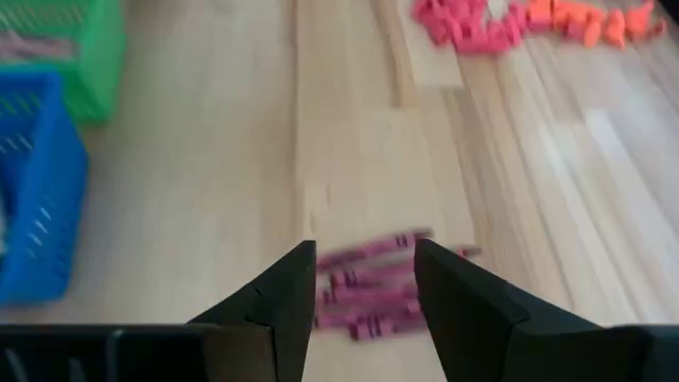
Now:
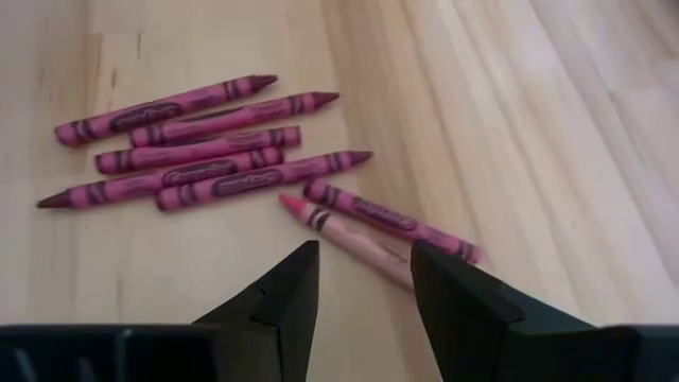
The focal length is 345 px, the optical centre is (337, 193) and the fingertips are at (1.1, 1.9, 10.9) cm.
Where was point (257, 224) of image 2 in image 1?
[418, 354]
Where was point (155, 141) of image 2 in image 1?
[350, 283]
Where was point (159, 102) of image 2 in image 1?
[352, 250]
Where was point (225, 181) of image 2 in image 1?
[400, 321]
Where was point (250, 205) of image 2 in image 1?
[413, 340]
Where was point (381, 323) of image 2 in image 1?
out of view
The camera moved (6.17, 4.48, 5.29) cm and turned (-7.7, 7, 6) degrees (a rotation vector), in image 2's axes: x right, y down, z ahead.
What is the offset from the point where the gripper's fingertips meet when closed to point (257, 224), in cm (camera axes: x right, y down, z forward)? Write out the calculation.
Match in image 1: (418, 354)
Lens distortion: small
Corrected for the turn = (418, 354) rotated by (7.7, -7, -6) degrees = (385, 291)
Shift in x = 385 - 257 = 128 px
Pixels from centre = 385 - 337 = 48 px
Depth = (focal length * move right - pixels from centre * move ahead) / shift = (345 * 6.17 - 48 * 5.29) / 128 = (2128.65 - 253.92) / 128 = 1874.73 / 128 = 14.6 cm
Right of the camera = (x - centre x) * depth / focal length = (257 - 337) * 14.6 / 345 = -3.4 cm
Down from the camera = (y - centre y) * depth / focal length = (224 - 193) * 14.6 / 345 = 1.3 cm
From the fingertips = (right, down, depth) - fingertips = (-3.4, 1.3, 14.6) - (1.1, 1.9, 10.9) = (-4.5, -0.6, 3.7) cm
Would closing now pinch that exact spot? no
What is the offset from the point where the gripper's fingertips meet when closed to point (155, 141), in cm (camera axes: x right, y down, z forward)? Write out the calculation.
Match in image 1: (350, 283)
Lens distortion: small
Corrected for the turn = (350, 283) rotated by (7.7, -7, -6) degrees = (315, 235)
Shift in x = 315 - 155 = 160 px
Pixels from centre = 315 - 337 = -22 px
Depth = (focal length * move right - pixels from centre * move ahead) / shift = (345 * 6.17 - (-22) * 5.29) / 160 = (2128.65 - (-116.38)) / 160 = 2245.03 / 160 = 14.0 cm
Right of the camera = (x - centre x) * depth / focal length = (155 - 337) * 14.0 / 345 = -7.4 cm
Down from the camera = (y - centre y) * depth / focal length = (141 - 193) * 14.0 / 345 = -2.1 cm
From the fingertips = (right, down, depth) - fingertips = (-7.4, -2.1, 14.0) - (1.1, 1.9, 10.9) = (-8.5, -4.0, 3.1) cm
Would closing now pinch that exact spot? no
